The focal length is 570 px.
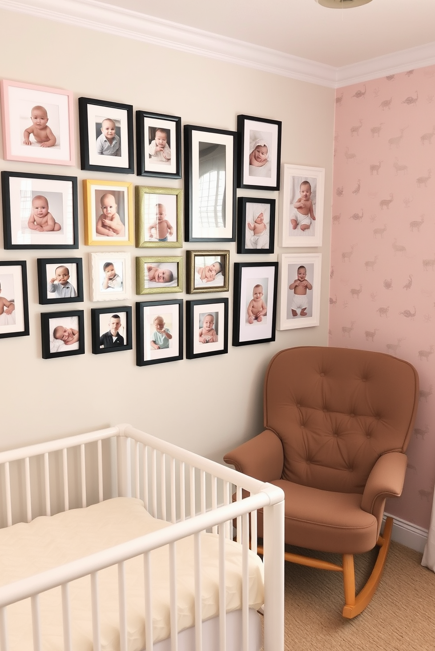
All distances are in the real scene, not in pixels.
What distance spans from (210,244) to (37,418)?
1.10 metres

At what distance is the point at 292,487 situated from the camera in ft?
8.71

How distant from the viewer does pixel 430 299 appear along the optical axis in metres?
2.74

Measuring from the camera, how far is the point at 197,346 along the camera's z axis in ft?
8.71

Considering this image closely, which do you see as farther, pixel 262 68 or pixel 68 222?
pixel 262 68

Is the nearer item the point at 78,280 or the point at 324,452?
the point at 78,280

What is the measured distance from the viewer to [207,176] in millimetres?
2586

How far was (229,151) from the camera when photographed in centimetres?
264

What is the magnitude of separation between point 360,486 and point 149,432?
3.36 feet

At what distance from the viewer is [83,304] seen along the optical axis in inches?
90.1

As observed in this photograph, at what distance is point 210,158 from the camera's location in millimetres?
2576

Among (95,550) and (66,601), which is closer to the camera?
(66,601)

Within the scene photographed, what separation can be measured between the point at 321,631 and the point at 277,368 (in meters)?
1.19

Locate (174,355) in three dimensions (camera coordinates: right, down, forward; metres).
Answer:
(-0.20, 0.14, 2.58)

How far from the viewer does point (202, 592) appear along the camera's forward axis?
5.53 ft

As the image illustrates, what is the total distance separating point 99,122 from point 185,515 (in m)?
1.78

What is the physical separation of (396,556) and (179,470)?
45.2 inches

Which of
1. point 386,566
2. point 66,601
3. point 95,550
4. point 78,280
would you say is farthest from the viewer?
point 386,566

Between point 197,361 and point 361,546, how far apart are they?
3.50ft

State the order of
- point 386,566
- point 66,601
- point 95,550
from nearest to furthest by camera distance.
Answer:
point 66,601 < point 95,550 < point 386,566

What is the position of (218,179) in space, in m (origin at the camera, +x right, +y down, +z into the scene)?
(0.00, -0.68, 2.62)

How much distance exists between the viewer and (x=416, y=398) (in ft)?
8.70

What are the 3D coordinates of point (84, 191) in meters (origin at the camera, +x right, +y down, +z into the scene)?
(-0.52, -0.53, 2.23)
